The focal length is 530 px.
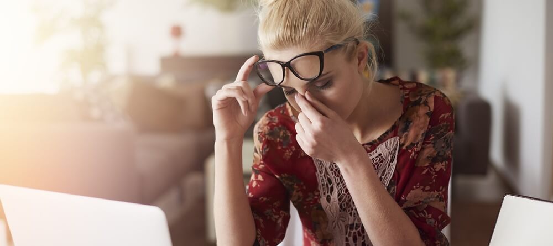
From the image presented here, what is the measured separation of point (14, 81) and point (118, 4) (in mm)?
3501

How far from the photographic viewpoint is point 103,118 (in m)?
2.96

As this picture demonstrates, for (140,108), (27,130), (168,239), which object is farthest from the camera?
(140,108)

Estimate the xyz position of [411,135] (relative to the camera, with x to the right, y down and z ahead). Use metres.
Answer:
(0.29, 0.03, 1.13)

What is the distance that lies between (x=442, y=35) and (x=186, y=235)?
12.2 feet

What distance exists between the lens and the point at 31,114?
2.33 metres

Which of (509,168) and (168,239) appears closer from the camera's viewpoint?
(168,239)

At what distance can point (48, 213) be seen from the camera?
0.79 metres

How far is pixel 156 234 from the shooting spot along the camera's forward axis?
0.73 metres

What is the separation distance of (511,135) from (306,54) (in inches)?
127

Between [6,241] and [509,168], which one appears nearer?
[6,241]

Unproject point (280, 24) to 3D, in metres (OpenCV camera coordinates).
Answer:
(0.01, -0.19, 1.01)

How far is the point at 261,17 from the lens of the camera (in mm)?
1076

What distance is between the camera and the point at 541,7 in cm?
291

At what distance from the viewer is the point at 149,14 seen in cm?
622

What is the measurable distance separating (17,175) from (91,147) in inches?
11.4

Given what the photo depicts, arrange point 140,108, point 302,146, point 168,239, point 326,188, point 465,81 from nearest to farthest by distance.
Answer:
point 168,239 < point 302,146 < point 326,188 < point 140,108 < point 465,81

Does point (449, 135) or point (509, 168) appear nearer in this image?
point (449, 135)

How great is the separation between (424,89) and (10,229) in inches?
33.6

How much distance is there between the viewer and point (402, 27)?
19.4 ft

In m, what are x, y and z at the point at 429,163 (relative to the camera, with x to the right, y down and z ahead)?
(0.31, 0.08, 1.08)

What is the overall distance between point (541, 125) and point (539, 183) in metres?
0.35

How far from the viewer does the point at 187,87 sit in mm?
4113
